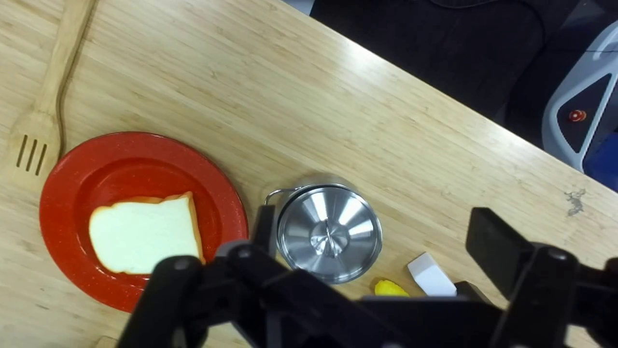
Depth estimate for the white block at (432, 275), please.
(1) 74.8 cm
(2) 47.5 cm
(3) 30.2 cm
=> 2
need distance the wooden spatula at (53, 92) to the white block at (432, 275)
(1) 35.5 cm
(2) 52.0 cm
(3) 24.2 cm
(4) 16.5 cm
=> 2
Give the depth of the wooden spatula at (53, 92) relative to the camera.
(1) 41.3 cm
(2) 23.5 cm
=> 1
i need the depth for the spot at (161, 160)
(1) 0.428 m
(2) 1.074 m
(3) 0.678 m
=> 1
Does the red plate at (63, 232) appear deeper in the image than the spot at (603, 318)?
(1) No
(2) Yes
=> 2
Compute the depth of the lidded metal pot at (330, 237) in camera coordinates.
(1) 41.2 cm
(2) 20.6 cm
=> 1
